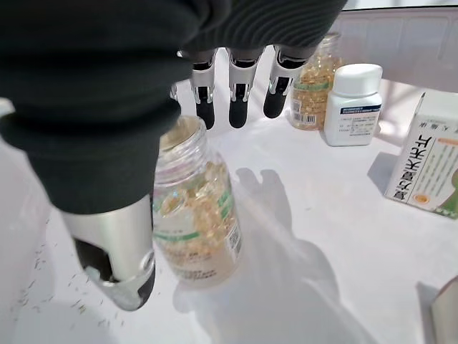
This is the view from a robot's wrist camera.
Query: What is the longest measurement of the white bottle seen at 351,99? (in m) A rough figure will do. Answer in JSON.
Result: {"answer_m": 0.07}
